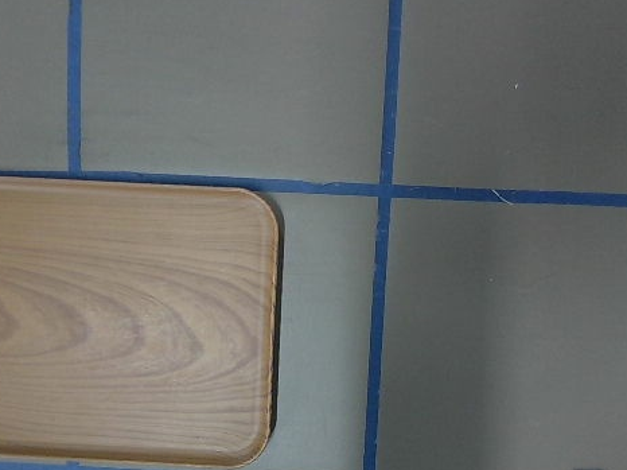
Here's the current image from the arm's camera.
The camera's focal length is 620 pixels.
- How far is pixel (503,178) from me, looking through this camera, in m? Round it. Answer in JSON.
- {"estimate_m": 0.49}
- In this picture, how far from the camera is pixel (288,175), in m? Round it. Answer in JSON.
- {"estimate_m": 0.49}
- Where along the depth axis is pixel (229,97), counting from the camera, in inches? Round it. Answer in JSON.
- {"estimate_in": 19}
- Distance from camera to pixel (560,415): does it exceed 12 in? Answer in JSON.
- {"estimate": true}
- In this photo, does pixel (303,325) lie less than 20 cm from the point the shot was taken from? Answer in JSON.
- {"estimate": false}
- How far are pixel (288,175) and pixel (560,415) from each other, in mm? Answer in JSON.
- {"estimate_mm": 293}
